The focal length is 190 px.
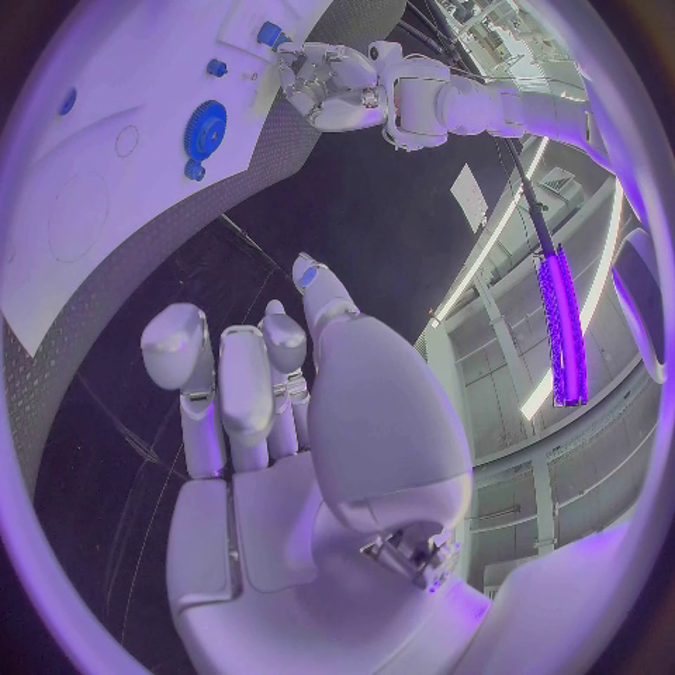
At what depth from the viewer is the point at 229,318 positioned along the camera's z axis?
2.374 feet

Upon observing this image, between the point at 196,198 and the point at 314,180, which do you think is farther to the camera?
the point at 314,180

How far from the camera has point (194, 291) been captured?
63.6 centimetres

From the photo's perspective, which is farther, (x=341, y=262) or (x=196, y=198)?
(x=341, y=262)

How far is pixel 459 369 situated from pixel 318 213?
2.832 m

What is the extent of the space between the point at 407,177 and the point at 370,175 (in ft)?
0.658

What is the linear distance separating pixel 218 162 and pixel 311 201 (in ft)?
2.336

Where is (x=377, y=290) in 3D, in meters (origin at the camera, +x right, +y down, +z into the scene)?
(0.259, -0.206, 1.029)

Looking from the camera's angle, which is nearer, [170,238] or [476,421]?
[170,238]

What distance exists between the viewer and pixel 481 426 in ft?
6.594

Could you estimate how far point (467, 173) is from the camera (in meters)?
0.785

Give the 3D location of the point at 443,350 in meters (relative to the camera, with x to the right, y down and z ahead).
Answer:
(1.658, 0.167, 2.518)

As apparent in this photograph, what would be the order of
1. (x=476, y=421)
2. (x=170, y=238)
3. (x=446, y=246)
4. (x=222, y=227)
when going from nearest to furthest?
(x=170, y=238) → (x=222, y=227) → (x=446, y=246) → (x=476, y=421)

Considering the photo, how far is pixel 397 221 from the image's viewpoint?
897 millimetres

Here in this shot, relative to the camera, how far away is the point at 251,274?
84.4 cm

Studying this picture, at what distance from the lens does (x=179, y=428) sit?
50.1 centimetres

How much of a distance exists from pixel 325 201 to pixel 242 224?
0.425 metres

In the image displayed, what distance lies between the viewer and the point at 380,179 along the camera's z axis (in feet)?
2.662

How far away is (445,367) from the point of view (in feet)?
7.702

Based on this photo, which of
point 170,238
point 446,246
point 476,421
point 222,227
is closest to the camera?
point 170,238

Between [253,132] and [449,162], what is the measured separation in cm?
107.7

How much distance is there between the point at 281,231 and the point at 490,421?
2909 millimetres

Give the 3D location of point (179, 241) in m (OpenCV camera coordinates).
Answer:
(-0.236, -0.119, 0.225)
